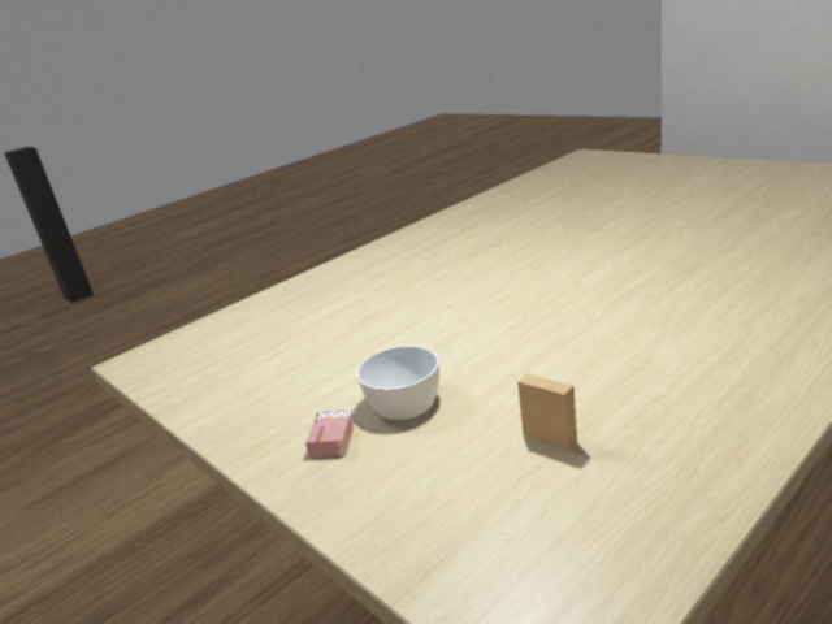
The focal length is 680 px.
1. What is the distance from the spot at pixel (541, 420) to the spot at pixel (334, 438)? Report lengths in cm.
~23.0 cm
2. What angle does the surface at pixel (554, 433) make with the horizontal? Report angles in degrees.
~90°
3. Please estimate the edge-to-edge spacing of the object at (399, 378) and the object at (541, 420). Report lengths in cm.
~11.7 cm
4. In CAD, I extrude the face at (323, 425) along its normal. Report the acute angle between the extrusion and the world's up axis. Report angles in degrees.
~0°
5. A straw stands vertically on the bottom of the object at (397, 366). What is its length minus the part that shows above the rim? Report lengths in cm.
~5.0 cm
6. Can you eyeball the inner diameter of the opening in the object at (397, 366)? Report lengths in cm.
~9.7 cm
